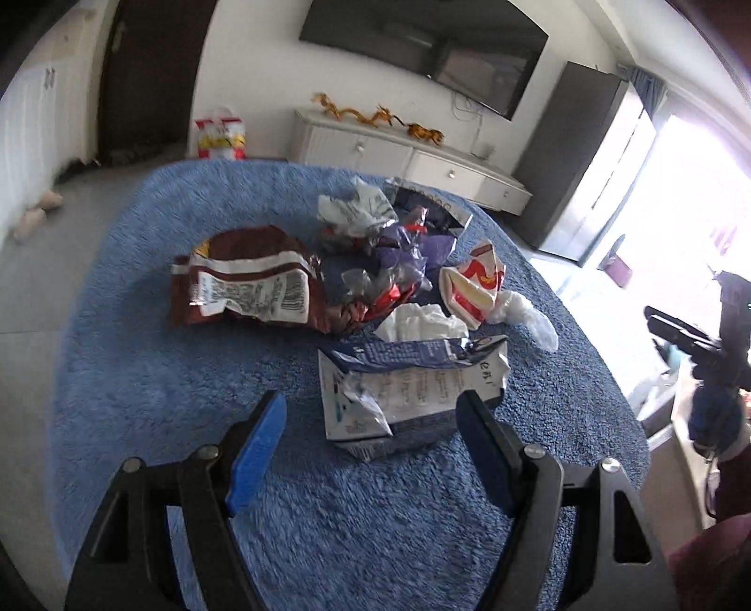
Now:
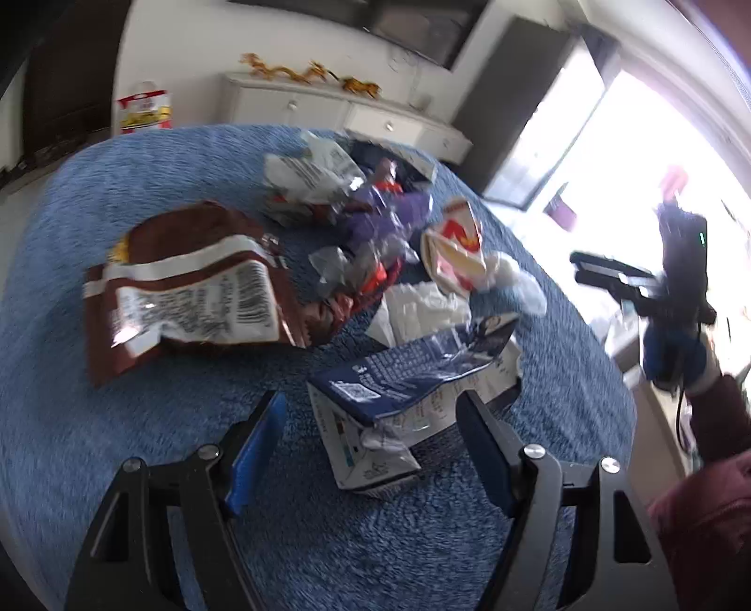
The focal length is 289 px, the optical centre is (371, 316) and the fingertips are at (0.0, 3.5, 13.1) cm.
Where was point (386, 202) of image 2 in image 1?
[411, 240]
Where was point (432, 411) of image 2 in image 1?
[416, 400]
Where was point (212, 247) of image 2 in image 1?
[272, 257]
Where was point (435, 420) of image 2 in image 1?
[417, 407]
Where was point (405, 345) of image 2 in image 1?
[399, 342]
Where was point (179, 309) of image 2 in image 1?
[241, 296]
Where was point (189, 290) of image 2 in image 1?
[250, 284]
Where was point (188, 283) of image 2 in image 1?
[250, 279]
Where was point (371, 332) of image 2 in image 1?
[378, 332]
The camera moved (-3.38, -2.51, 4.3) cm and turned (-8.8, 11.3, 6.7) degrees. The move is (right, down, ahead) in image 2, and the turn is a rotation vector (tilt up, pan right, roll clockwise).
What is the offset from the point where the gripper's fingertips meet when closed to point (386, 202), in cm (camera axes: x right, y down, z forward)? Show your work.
Same point in image 1: (411, 240)
Lens distortion: small
With the camera's turn undone = (411, 240) rotated by (8.8, -11.3, -6.7) degrees = (342, 190)
Disparity in x = 342 - 386 = -44 px
Pixels from centre = 342 - 371 = -29 px
Depth = (focal length * move right - pixels from centre * move ahead) / disparity = (289 * (-3.38) - (-29) * 4.3) / (-44) = (-976.82 - (-124.7)) / (-44) = -852.12 / (-44) = 19.4 cm
Right of the camera ≈ 1.0 cm
Down from the camera ≈ -8.1 cm
From the fingertips = (right, down, depth) - fingertips = (1.0, -8.1, 19.4) - (0.0, 3.5, 13.1) = (1.0, -11.6, 6.3) cm
Between the fingers? no
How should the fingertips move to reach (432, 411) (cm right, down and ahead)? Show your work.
Same point in image 1: (416, 400)
Lens distortion: small
With the camera's turn undone = (416, 400) rotated by (8.8, -11.3, -6.7) degrees = (365, 350)
Disparity in x = 365 - 432 = -67 px
Pixels from centre = 365 - 371 = -6 px
Depth = (focal length * move right - pixels from centre * move ahead) / disparity = (289 * (-3.38) - (-6) * 4.3) / (-67) = (-976.82 - (-25.8)) / (-67) = -951.02 / (-67) = 14.2 cm
Right of the camera ≈ 3.2 cm
Down from the camera ≈ 5.0 cm
From the fingertips = (right, down, depth) - fingertips = (3.2, 5.0, 14.2) - (0.0, 3.5, 13.1) = (3.2, 1.5, 1.1) cm
Between the fingers? maybe
